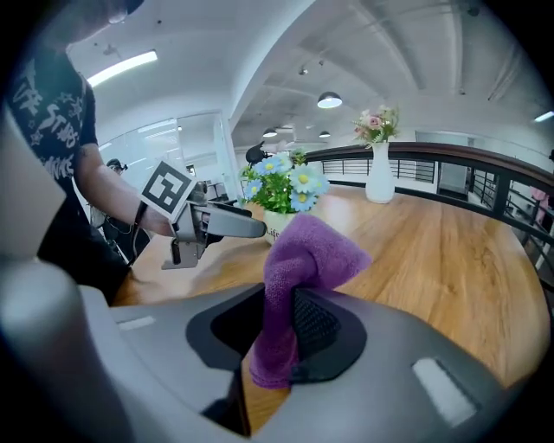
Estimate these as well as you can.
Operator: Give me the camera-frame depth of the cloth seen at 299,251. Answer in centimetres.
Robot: 8.7 centimetres.
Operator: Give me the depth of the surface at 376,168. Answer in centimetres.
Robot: 35.7 centimetres.
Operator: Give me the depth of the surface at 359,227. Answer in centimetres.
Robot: 28.1 centimetres.
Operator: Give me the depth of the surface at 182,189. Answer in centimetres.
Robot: 14.1 centimetres.
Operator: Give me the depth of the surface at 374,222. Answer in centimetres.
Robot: 28.4 centimetres.
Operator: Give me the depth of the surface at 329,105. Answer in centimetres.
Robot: 213.2 centimetres.
